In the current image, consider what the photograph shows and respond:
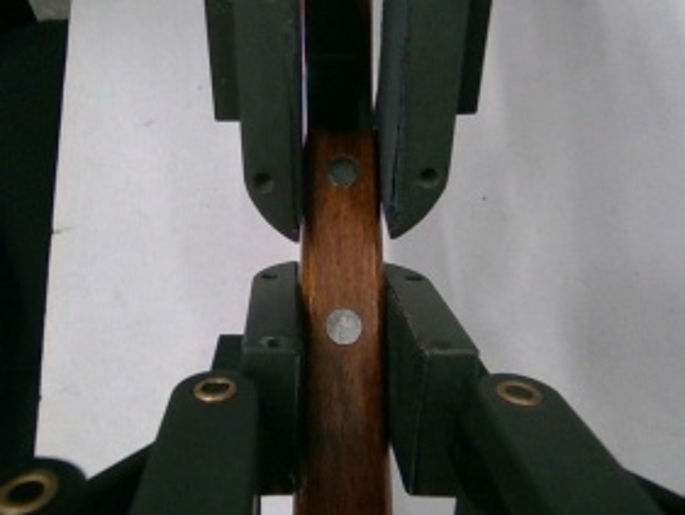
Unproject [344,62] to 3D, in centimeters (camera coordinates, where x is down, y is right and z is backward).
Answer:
(-3.2, 0.0, -8.8)

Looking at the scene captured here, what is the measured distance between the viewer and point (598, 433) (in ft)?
0.438

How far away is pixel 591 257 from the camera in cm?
14.8

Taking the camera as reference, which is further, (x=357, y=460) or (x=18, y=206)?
(x=18, y=206)

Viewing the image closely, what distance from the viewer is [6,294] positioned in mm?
216

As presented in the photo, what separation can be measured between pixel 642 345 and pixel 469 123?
0.075 metres

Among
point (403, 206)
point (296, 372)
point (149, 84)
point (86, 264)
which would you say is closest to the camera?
point (296, 372)

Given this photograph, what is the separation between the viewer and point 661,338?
0.140 metres

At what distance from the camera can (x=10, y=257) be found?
0.721 ft

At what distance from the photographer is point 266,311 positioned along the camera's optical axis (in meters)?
0.075

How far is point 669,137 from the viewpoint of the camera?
158 millimetres

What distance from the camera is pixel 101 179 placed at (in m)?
0.162

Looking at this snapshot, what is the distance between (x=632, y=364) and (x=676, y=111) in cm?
7.5

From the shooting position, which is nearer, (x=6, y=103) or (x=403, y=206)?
(x=403, y=206)

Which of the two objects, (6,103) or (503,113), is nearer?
(503,113)

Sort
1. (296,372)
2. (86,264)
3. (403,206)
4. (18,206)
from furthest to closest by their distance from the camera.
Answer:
(18,206), (86,264), (403,206), (296,372)

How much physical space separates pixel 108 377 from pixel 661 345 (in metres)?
0.144

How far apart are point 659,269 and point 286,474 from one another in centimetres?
12.2

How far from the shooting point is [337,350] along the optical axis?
0.076 meters

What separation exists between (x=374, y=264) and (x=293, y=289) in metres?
0.013

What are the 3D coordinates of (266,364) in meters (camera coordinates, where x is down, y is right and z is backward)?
(0.013, -0.009, -0.064)

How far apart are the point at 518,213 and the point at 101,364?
4.89 inches

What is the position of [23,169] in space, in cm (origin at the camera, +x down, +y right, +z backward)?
(-4.1, -14.9, -23.2)
